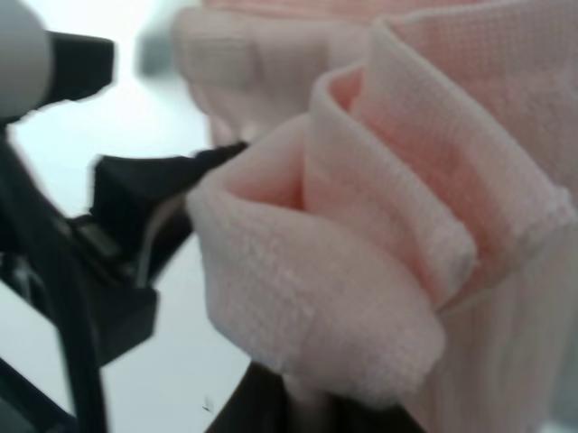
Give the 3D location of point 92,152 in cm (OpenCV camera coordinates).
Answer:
(-11.4, -3.8, 31.8)

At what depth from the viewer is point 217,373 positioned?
31.3cm

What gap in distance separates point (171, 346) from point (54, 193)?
0.435 feet

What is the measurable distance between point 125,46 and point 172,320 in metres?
0.155

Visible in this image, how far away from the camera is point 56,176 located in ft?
1.178

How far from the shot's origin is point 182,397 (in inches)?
13.85

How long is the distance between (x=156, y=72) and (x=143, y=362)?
0.679 feet

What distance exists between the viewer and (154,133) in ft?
0.892

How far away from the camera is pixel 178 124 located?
0.845 ft

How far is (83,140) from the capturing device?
1.045ft

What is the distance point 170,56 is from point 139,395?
26.0 centimetres

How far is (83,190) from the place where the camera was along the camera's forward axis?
1.124ft

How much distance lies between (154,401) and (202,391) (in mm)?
72

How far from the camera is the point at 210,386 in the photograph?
1.061ft

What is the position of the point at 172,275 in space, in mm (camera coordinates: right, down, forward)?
(-67, 32, 308)

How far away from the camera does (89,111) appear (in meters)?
0.302

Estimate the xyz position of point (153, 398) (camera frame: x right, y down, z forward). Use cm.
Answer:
(-9.6, 12.6, 38.6)
